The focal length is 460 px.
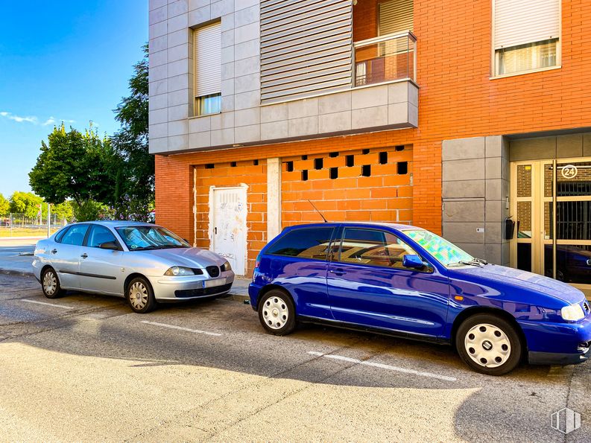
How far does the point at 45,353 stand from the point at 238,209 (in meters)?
7.94

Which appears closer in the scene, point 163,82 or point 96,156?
point 163,82

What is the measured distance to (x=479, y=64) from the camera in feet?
30.4

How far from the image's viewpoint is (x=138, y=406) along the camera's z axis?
4.05m

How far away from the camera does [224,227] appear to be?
13.5 m

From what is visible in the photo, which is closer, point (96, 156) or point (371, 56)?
point (371, 56)

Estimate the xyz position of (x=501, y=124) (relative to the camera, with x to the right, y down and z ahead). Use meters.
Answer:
(4.10, -1.92, 9.03)

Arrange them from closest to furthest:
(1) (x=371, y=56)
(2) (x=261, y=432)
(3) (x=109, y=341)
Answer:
(2) (x=261, y=432) → (3) (x=109, y=341) → (1) (x=371, y=56)

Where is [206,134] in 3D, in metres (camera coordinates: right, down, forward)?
(-2.54, -2.47, 12.90)

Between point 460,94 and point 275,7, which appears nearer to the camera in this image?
point 460,94

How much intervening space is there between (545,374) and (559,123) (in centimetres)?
545

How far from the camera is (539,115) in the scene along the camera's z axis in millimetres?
8648

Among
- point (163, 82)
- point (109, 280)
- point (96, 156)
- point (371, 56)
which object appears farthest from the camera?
point (96, 156)

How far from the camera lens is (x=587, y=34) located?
8.22 metres

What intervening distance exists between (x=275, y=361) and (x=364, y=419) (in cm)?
175

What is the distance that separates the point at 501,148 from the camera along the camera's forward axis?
902 centimetres

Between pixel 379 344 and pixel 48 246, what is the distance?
7.42m

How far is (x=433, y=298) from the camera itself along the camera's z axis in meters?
5.24

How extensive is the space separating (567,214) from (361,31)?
6761mm

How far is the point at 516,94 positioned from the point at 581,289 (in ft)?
13.2

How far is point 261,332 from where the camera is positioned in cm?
677

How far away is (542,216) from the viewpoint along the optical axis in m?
9.34

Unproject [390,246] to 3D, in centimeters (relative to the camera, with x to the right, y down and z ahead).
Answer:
(122, 32, 581)
